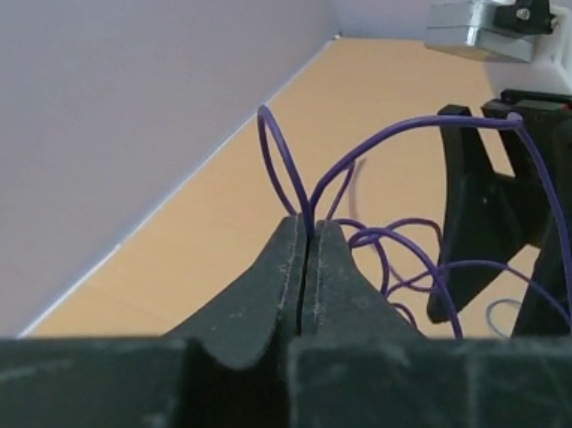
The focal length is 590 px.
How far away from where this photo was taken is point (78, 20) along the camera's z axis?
0.663 meters

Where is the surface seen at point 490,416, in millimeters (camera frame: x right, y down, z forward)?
(11, 11, 31)

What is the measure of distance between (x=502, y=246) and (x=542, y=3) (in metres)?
0.142

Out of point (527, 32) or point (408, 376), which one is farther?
point (527, 32)

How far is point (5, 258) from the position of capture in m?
0.671

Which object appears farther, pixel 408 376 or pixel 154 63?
pixel 154 63

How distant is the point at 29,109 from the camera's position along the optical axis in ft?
2.125

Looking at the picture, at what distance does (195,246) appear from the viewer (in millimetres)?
708

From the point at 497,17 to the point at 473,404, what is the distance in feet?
0.833

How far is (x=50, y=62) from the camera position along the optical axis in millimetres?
651

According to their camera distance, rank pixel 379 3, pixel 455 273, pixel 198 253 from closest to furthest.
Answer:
pixel 455 273
pixel 198 253
pixel 379 3

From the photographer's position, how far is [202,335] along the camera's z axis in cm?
7.8

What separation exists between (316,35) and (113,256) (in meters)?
0.518

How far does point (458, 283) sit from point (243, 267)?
1.184 feet

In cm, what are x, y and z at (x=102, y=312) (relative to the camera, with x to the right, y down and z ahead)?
(-20.0, 10.6, 67.3)

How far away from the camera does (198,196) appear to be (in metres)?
0.782

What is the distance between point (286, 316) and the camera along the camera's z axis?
3.40 inches

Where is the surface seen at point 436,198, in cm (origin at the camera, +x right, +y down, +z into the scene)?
(16.7, -1.8, 64.1)

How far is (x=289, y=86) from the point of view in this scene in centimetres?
93.4

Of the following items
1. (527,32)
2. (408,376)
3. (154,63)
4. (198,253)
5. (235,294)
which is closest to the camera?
(408,376)

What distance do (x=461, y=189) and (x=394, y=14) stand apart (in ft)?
2.383

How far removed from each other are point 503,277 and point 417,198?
0.150 m

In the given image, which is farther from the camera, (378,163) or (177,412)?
(378,163)
